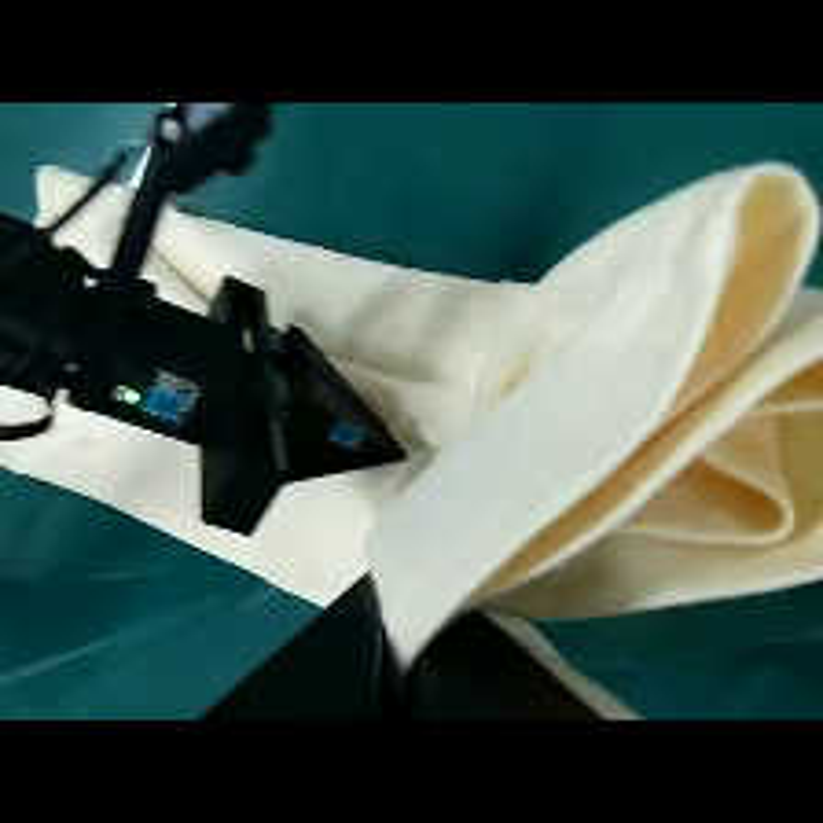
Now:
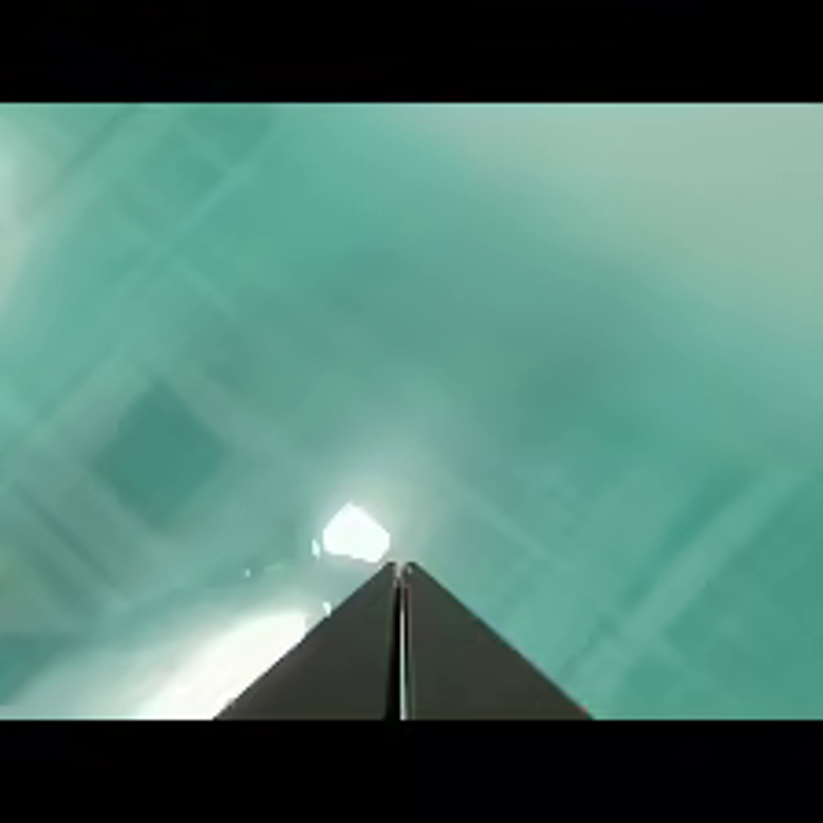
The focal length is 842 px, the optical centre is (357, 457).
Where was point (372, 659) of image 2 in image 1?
on the gripper
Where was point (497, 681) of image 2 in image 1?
on the gripper
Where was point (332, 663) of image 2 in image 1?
on the gripper
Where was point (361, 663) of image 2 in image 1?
on the gripper
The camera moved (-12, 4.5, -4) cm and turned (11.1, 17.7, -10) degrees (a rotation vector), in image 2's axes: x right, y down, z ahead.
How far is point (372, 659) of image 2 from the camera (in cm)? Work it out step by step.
Match in image 1: it moves with the camera, so can't triangulate
Depth ≈ 12.2 cm
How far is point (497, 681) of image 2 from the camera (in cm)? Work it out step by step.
Match in image 1: it moves with the camera, so can't triangulate
Depth ≈ 11.6 cm
